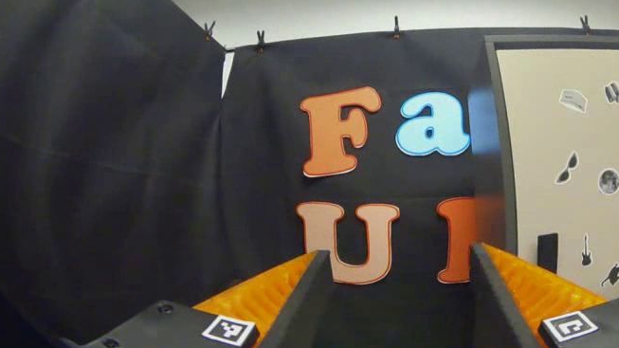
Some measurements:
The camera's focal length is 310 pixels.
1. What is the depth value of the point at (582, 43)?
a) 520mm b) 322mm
b
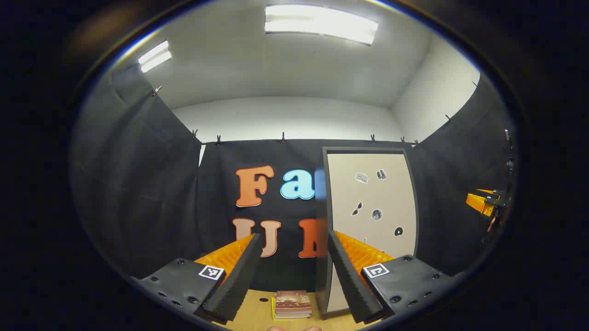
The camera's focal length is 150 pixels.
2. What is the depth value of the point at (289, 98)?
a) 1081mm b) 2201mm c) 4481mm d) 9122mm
b
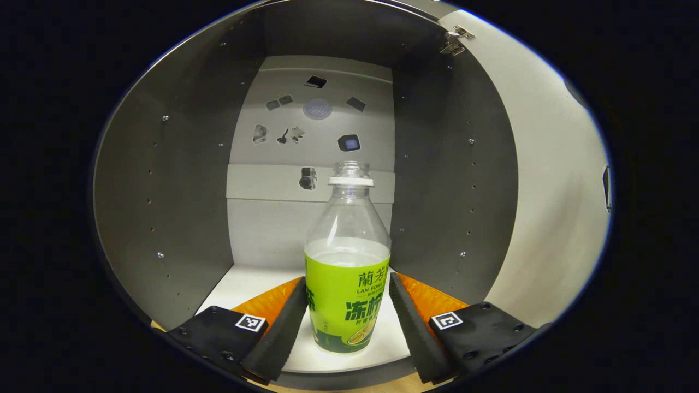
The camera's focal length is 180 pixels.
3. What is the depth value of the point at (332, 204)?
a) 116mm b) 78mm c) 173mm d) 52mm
a
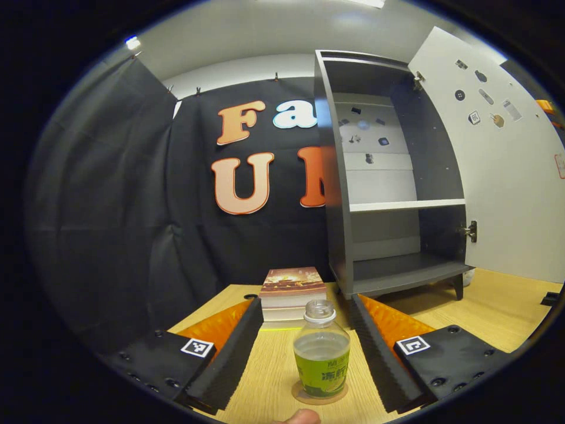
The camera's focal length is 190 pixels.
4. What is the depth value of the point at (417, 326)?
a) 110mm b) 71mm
b
